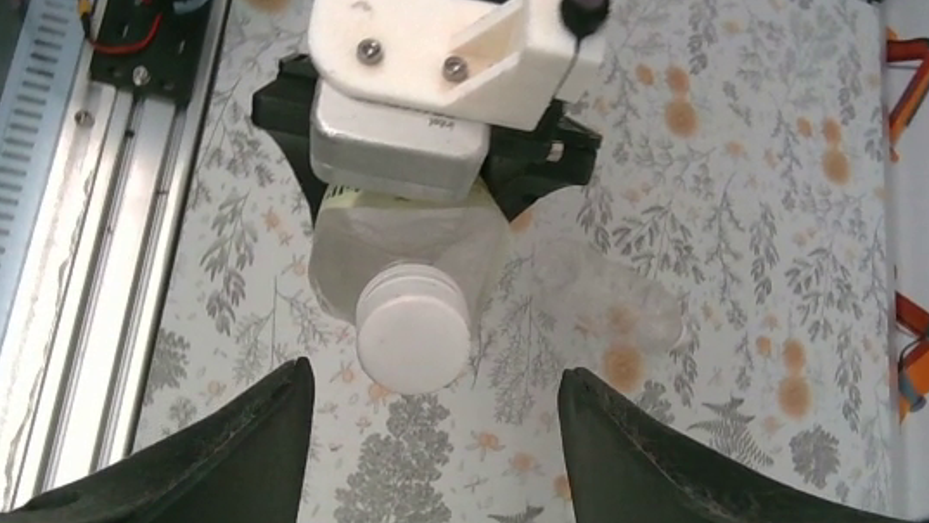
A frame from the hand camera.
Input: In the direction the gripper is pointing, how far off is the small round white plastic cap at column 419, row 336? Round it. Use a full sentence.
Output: Projected onto the approach axis, the distance from the fingertips to the small round white plastic cap at column 419, row 336 comes to 0.02 m.
